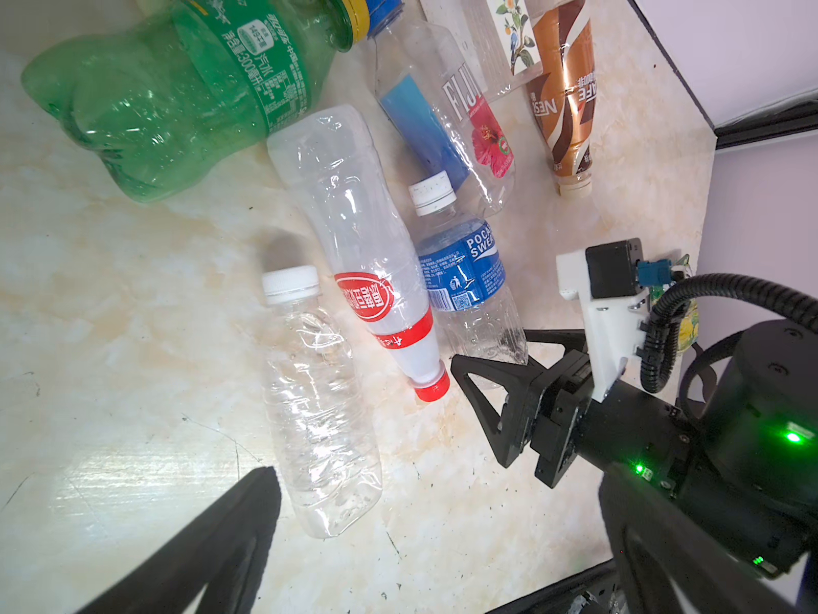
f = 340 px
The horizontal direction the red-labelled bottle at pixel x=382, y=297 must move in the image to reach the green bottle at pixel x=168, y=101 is left.
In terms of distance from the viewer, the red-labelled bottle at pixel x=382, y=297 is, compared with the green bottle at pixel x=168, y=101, farther.
